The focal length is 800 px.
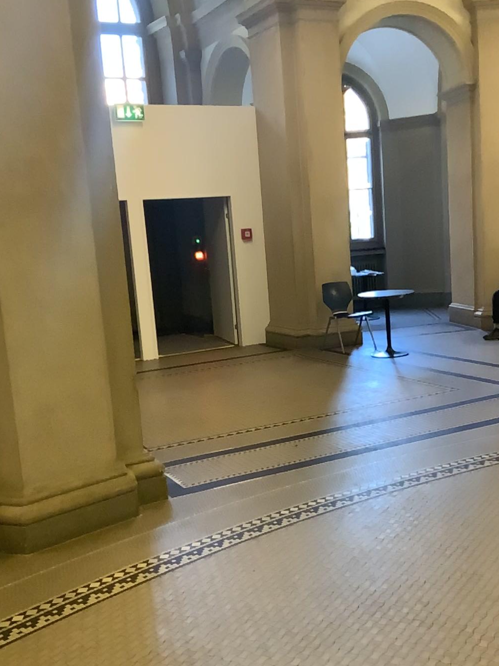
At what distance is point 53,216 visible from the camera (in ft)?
13.6

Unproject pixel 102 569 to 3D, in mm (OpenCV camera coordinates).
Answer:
(-684, 1100, 3722)

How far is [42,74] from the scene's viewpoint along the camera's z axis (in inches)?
160

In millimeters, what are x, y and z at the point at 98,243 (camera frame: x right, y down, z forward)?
(-811, -483, 4337)

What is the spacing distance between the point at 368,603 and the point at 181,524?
4.36ft

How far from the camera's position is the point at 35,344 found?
4114 mm

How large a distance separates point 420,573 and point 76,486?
191 centimetres

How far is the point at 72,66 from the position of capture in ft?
13.7

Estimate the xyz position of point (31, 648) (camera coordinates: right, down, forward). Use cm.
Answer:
(-83, 120, 306)

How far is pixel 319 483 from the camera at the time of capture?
184 inches

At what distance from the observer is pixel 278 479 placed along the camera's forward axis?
477 cm

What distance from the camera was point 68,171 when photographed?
4.20m

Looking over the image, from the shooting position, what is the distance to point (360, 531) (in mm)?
3932

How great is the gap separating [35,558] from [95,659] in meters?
1.13

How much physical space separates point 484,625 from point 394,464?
198 centimetres

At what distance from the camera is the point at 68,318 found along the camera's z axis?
13.9 ft
